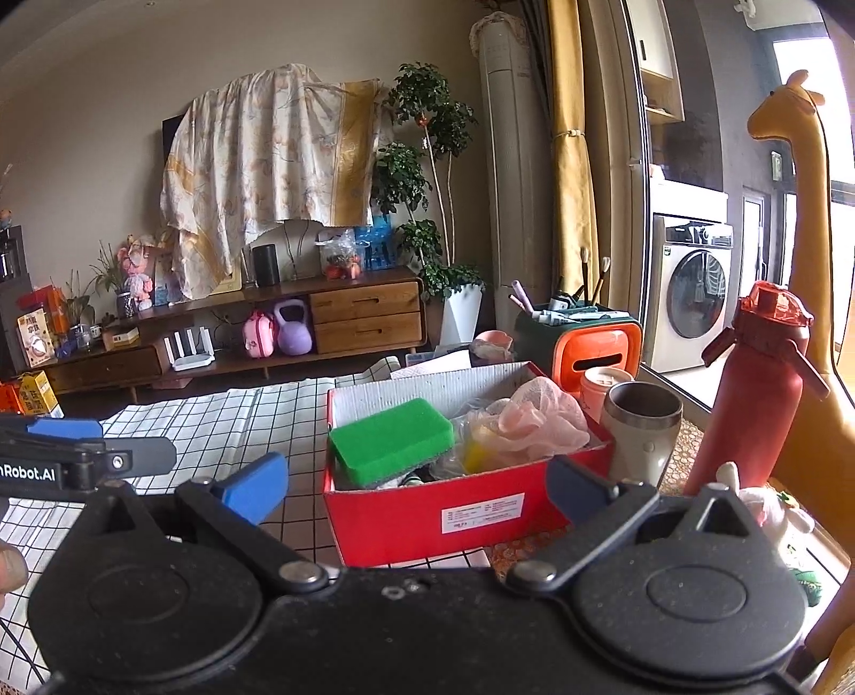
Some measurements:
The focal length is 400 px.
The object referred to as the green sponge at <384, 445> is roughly 4.1 in long.
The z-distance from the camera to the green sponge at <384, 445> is 13.7 in.
